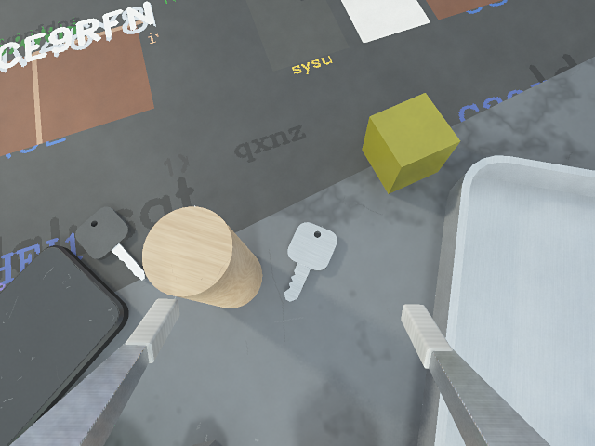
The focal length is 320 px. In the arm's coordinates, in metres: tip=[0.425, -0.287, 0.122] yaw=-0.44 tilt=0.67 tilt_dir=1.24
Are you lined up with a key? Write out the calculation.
Key: at (309, 255)
Spot straight below the gripper: (300, 316)
Gap right in the image ≈ 0.004 m
Gap up in the image ≈ 0.033 m
Image right, in the arm's axes = (cos(yaw), sin(yaw)) = (cos(-0.44), sin(-0.44)) = (0.905, -0.426)
Image up, in the arm's axes = (-sin(yaw), cos(yaw)) = (0.426, 0.905)
Move = gap right × image right + gap up × image up = 0.004 × (0.905, -0.426) + 0.033 × (0.426, 0.905) = (0.018, 0.028) m
New position = tip + move = (0.425, -0.287) + (0.018, 0.028) = (0.443, -0.259) m
Distance to move = √(0.018² + 0.028²) = 0.033 m
Lined up (within 0.02 m)? 0.033 ≥ 0.02, so no
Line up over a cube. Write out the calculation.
Cube: at (408, 142)
Spot straight below the gripper: (300, 316)
Gap right in the image ≈ 0.056 m
Gap up in the image ≈ 0.085 m
Image right, in the arm's axes = (cos(yaw), sin(yaw)) = (cos(-0.44), sin(-0.44)) = (0.905, -0.426)
Image up, in the arm's axes = (-sin(yaw), cos(yaw)) = (0.426, 0.905)
Move = gap right × image right + gap up × image up = 0.056 × (0.905, -0.426) + 0.085 × (0.426, 0.905) = (0.087, 0.053) m
New position = tip + move = (0.425, -0.287) + (0.087, 0.053) = (0.512, -0.234) m
Distance to move = √(0.087² + 0.053²) = 0.102 m
Lined up before the move (within 0.02 m)? 0.102 ≥ 0.02, so no
